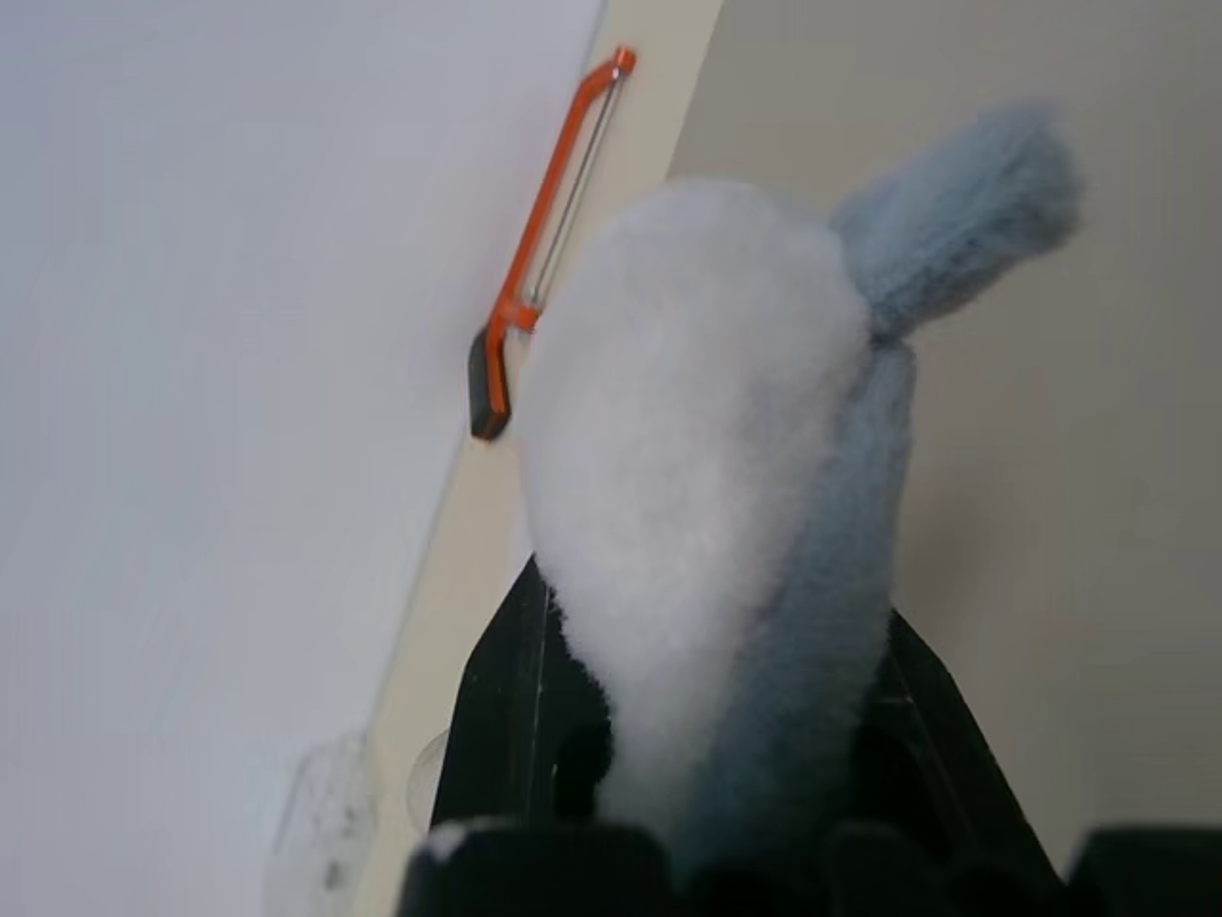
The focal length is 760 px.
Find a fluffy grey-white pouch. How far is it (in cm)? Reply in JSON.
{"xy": [728, 497], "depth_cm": 5.9}
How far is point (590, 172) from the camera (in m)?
0.513
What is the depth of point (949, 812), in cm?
5.8
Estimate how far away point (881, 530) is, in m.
0.063
